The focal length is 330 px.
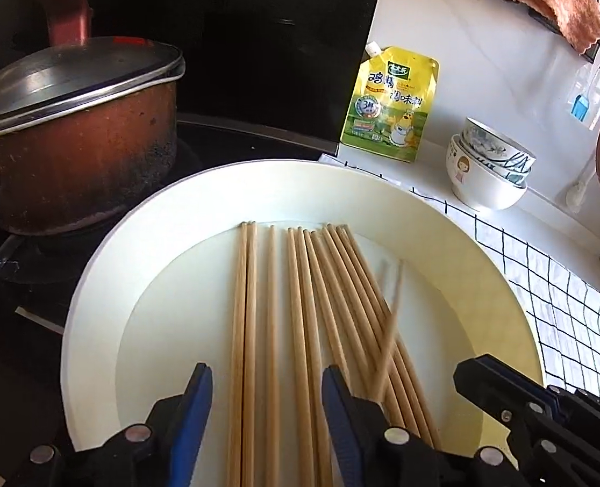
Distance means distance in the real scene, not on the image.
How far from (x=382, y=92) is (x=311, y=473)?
47.6cm

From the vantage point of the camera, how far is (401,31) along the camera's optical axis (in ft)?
1.31

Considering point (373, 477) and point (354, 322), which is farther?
point (354, 322)

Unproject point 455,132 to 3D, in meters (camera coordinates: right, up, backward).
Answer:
(0.256, 0.189, -0.481)

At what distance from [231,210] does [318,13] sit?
0.29 metres

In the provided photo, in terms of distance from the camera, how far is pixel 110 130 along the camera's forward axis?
6.43 inches

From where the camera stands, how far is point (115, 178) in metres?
0.18

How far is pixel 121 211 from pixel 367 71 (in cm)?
39.7

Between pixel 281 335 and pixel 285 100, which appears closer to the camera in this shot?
pixel 281 335

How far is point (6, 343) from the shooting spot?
17.1 centimetres

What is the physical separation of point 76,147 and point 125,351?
0.419ft

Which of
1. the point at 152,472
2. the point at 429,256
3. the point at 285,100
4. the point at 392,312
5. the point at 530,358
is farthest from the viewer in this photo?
the point at 285,100

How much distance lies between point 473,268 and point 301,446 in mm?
187

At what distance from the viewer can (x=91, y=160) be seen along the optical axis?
16.4cm

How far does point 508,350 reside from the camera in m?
0.20

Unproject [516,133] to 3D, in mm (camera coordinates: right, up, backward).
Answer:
(369, 199, -452)

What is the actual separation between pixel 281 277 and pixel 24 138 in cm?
19.7

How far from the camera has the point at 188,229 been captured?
23.3 cm

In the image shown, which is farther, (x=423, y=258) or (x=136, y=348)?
(x=423, y=258)

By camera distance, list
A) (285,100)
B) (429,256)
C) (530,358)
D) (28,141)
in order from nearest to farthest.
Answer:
(28,141) < (530,358) < (429,256) < (285,100)

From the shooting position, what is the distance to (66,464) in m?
0.05

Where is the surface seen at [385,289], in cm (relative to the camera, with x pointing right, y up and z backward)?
(6.9, -3.5, -25.7)

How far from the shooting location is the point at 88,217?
0.18 m
